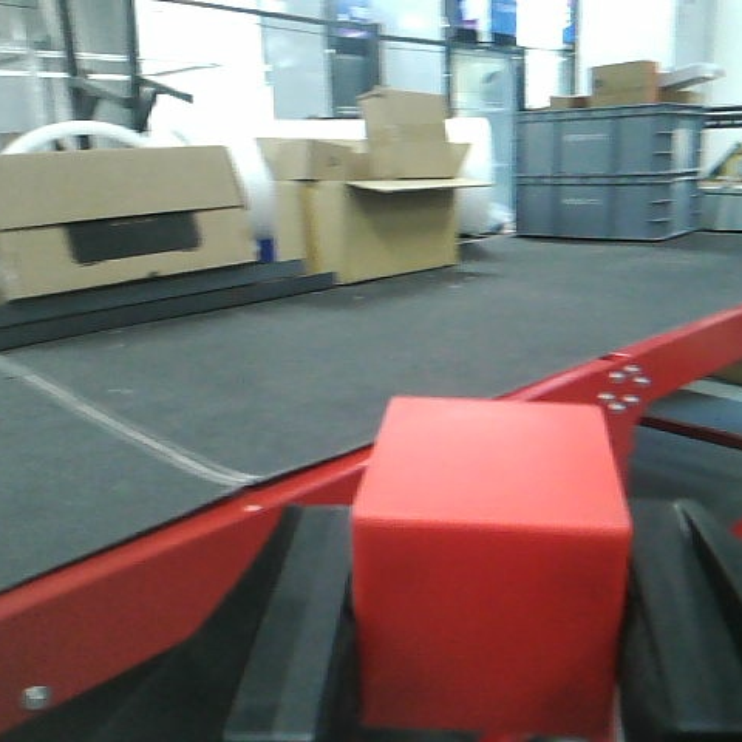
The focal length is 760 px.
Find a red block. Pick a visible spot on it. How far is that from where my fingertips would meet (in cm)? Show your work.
Where the fingertips would meet: pixel (480, 535), depth ~ 12.0 cm
Red block: pixel (490, 521), depth ~ 9.3 cm
Forward = object depth - fingertip depth = 9.3 - 12.0 = -2.7 cm
Right of the fingertips ~ 0.1 cm
Down from the fingertips ~ -0.9 cm
Total distance = sqrt(forward**2 + right**2 + down**2) = sqrt((-2.7)**2 + 0.1**2 + (-0.9)**2) = 2.8 cm
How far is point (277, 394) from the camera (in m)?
1.00
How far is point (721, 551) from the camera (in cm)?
9.6
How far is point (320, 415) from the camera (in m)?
0.93
